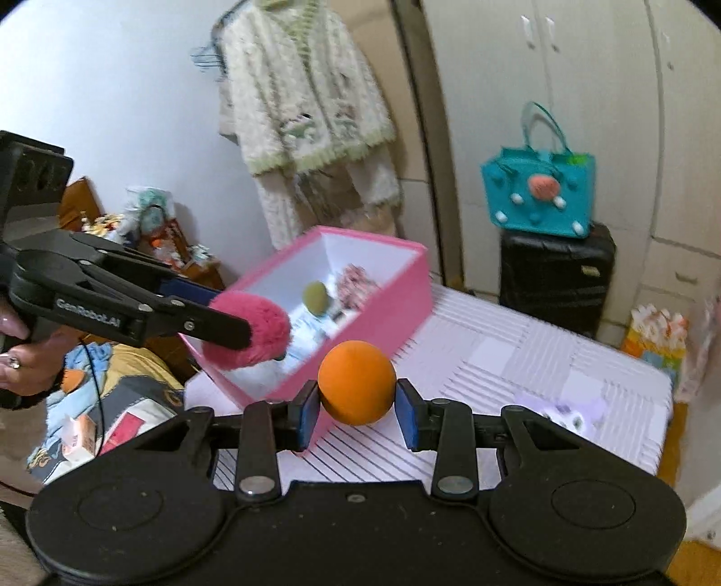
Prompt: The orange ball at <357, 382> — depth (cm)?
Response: 13.8 cm

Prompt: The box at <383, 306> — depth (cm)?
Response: 37.0 cm

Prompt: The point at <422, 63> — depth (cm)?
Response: 82.5 cm

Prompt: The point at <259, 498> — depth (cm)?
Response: 5.6 cm

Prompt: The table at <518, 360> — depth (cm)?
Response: 37.0 cm

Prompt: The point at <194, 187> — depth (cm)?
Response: 132.6 cm

